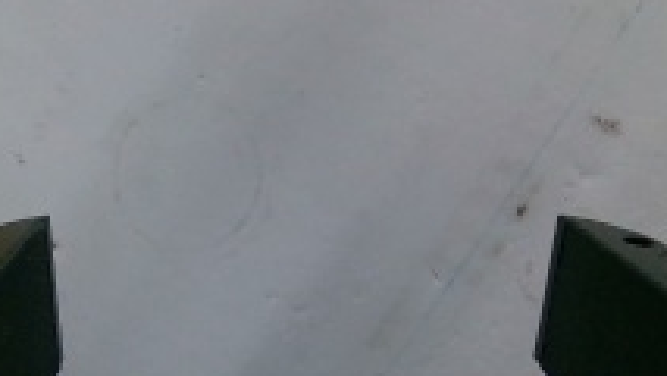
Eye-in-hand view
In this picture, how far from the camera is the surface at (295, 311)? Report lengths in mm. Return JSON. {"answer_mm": 206}
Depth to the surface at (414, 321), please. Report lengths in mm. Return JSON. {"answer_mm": 201}
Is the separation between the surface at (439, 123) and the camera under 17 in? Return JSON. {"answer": true}
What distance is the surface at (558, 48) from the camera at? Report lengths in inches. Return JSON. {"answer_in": 8.0}
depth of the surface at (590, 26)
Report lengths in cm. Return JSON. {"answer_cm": 20.2}
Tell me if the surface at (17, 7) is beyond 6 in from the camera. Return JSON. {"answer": true}
